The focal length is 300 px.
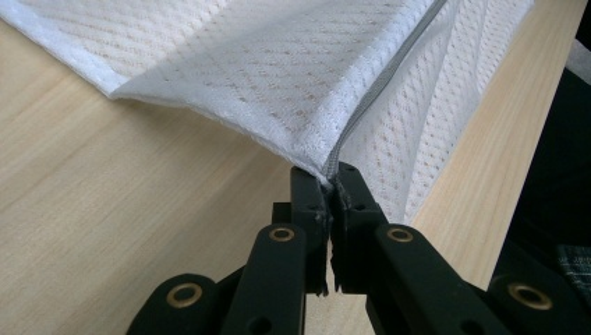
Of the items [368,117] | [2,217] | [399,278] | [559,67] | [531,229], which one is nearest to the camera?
[399,278]

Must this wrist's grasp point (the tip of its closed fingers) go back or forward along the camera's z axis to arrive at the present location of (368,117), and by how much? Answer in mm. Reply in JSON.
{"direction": "forward", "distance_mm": 42}

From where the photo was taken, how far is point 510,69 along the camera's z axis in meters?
0.224

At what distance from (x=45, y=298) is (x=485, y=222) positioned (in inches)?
8.23

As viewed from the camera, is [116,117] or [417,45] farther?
[417,45]

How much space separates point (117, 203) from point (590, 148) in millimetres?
406

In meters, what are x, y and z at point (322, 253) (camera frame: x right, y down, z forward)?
(0.007, 0.022, 0.078)

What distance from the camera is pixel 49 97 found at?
0.130 metres

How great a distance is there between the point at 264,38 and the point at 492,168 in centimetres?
15.7

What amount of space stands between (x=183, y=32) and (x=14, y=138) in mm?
87

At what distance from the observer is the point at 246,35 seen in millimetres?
159

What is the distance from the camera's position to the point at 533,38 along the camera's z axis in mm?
245

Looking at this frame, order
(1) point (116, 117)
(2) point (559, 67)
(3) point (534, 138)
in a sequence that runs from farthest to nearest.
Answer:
(2) point (559, 67) > (3) point (534, 138) > (1) point (116, 117)

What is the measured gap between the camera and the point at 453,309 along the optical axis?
50 millimetres

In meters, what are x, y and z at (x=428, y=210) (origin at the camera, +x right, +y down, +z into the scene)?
(0.072, 0.023, 0.163)

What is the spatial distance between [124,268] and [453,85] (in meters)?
0.206

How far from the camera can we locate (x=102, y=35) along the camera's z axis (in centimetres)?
14.2

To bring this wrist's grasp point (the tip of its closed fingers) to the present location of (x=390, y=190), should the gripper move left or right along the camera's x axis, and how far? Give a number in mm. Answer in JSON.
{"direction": "right", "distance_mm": 39}

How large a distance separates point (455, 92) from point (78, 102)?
207mm

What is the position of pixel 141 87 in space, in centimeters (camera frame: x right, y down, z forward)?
(-6.9, -3.6, 13.5)

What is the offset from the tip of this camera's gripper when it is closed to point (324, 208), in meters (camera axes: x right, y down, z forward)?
(-0.002, 0.003, -0.033)

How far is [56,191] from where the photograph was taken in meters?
0.120

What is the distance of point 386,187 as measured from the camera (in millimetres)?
155

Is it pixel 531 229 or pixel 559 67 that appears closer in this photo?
pixel 559 67

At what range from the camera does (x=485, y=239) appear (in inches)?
6.60

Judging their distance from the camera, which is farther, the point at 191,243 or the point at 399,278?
the point at 191,243

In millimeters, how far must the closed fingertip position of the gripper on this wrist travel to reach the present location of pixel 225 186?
49
